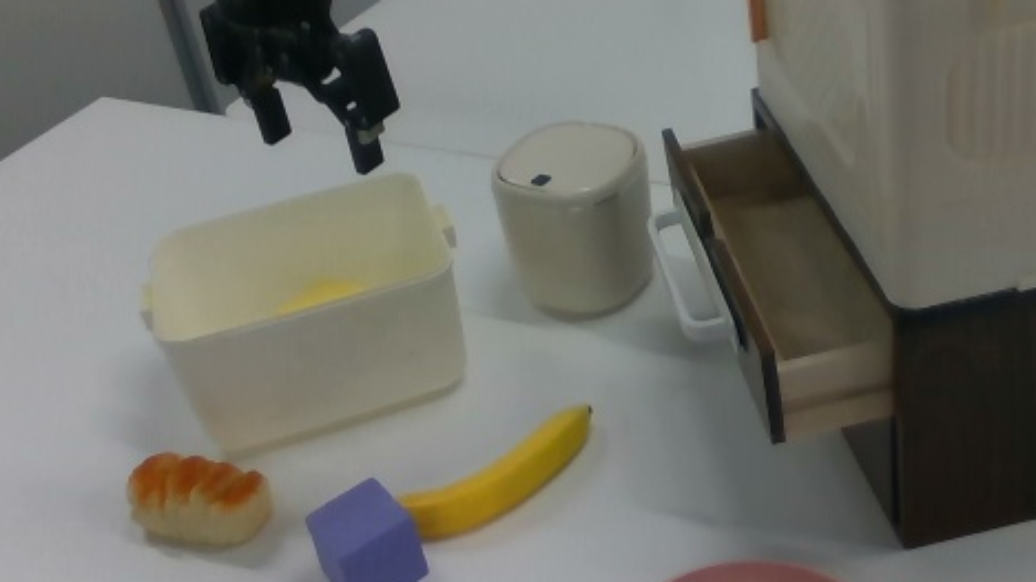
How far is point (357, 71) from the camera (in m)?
0.852
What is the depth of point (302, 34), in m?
0.862
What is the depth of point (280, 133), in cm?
96.3
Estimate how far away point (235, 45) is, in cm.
93.0
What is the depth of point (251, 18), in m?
0.842
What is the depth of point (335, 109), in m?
0.885
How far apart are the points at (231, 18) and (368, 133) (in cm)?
11.3
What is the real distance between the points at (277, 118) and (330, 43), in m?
0.120
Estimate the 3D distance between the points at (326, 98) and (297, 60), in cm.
3.0
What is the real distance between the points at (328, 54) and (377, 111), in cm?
5.3
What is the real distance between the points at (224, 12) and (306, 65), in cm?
6.0
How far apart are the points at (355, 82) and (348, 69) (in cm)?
0.9
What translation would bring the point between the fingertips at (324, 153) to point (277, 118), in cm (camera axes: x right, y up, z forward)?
-3.6, 2.6, 1.5
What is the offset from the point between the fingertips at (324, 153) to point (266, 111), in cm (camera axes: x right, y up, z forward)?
-4.2, 3.0, 0.5
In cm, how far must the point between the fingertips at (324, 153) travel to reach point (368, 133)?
6.4
